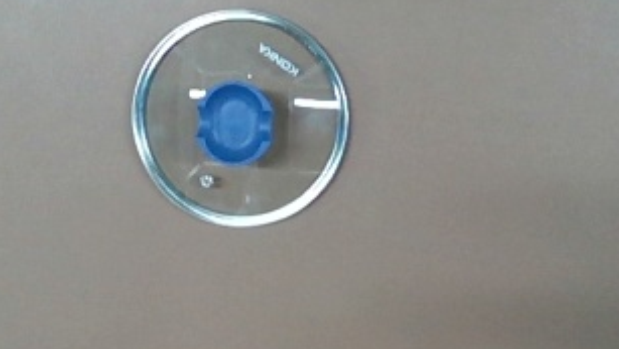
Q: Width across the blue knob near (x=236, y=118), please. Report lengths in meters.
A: Approximately 0.053 m
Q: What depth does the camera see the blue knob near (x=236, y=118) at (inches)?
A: Approximately 22.6 in
